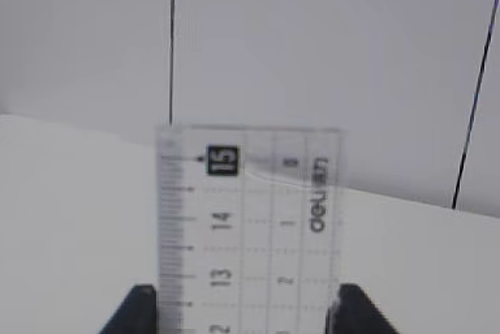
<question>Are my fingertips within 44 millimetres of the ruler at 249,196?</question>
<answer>Yes</answer>
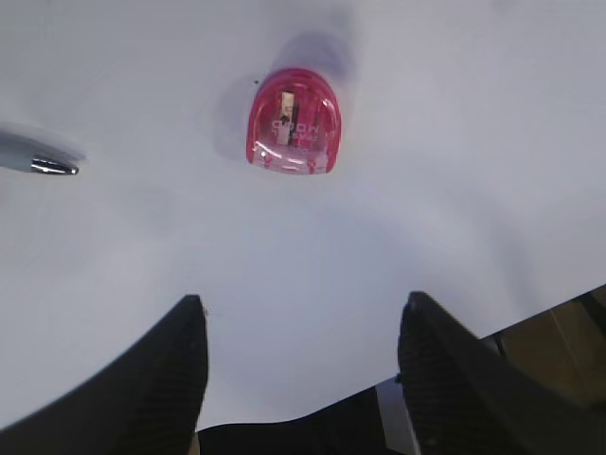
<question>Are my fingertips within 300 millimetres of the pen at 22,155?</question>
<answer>Yes</answer>
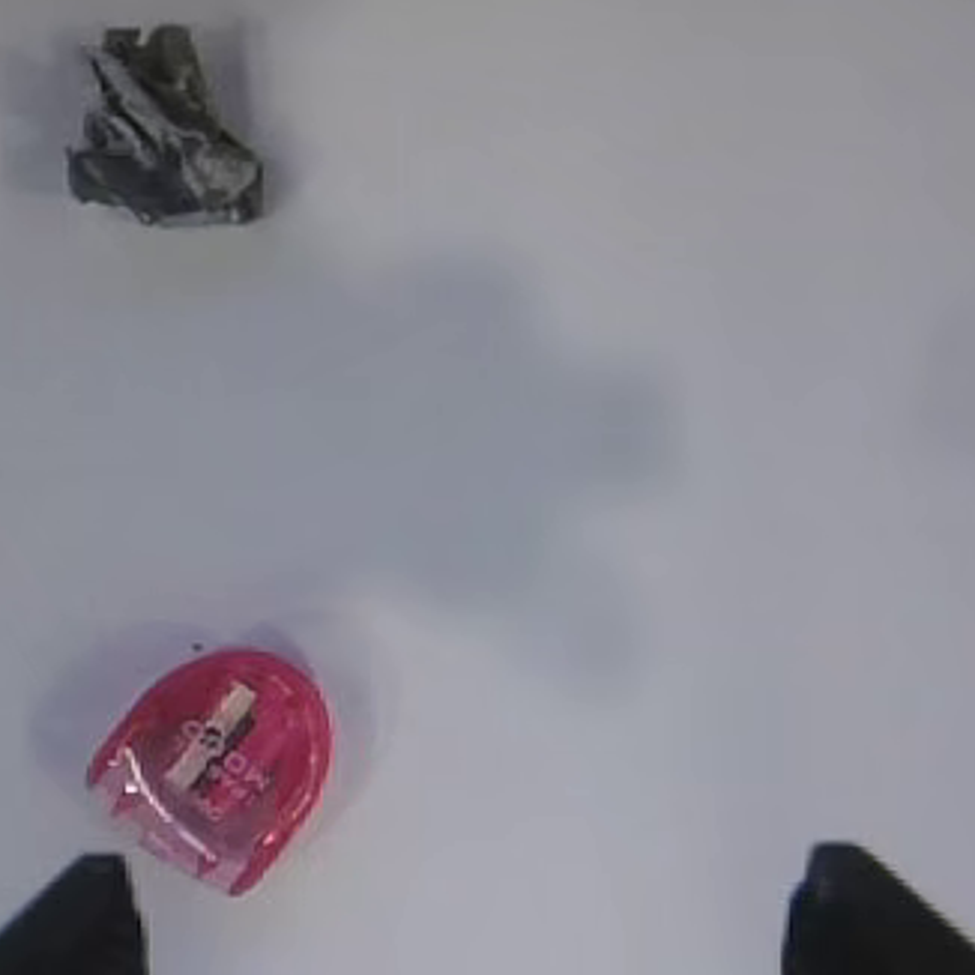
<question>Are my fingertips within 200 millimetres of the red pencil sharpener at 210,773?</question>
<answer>Yes</answer>
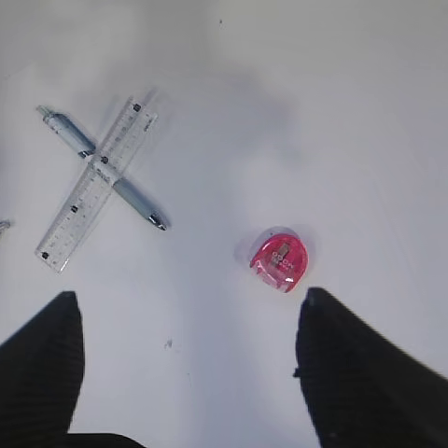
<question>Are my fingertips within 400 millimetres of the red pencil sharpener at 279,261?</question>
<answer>Yes</answer>
